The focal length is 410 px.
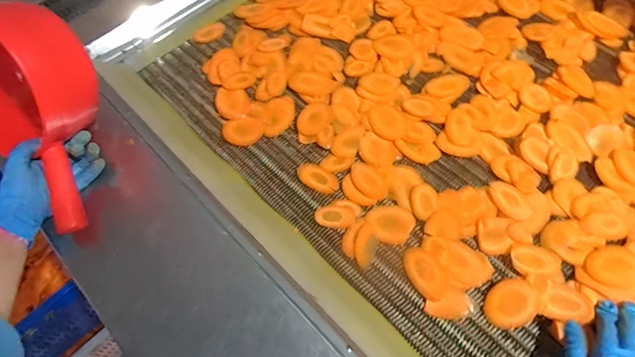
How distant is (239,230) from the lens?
55.1 cm

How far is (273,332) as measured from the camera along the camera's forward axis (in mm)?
486

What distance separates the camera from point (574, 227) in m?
0.56

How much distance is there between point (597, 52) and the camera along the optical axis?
0.72 meters

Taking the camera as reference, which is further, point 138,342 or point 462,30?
point 462,30

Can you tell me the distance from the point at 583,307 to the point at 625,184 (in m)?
0.20

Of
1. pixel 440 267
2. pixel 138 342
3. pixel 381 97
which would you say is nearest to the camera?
pixel 138 342

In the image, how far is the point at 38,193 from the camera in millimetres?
538

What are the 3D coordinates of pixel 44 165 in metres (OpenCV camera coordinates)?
(-0.361, -0.017, 0.543)

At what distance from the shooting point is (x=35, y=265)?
0.99 metres

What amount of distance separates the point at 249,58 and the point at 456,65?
0.37 metres

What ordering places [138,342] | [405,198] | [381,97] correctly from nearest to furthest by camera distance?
[138,342], [405,198], [381,97]

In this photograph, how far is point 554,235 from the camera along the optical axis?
1.845 ft

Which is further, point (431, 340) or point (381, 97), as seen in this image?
point (381, 97)

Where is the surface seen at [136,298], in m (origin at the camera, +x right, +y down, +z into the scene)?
(-0.226, 0.150, 0.513)

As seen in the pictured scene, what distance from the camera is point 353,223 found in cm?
59.7

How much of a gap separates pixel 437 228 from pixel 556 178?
19.5cm

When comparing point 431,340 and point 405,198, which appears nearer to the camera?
point 431,340

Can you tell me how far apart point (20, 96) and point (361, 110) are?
0.55 metres

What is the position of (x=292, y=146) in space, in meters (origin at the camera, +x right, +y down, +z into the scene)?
(-0.040, -0.051, 0.667)

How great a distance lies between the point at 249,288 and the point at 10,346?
0.815 feet

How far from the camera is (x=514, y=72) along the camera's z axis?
698 millimetres

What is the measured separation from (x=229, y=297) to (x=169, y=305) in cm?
7.5
